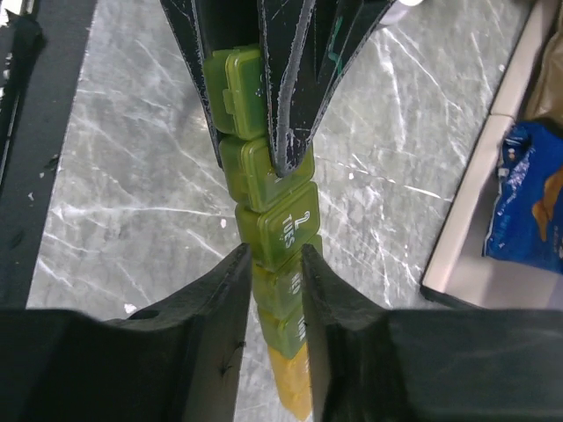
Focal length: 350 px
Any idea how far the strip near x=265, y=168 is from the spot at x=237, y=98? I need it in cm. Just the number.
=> 2.7
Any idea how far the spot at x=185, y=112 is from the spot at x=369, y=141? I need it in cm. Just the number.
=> 18.9
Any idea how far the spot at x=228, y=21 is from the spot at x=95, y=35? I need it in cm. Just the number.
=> 17.8
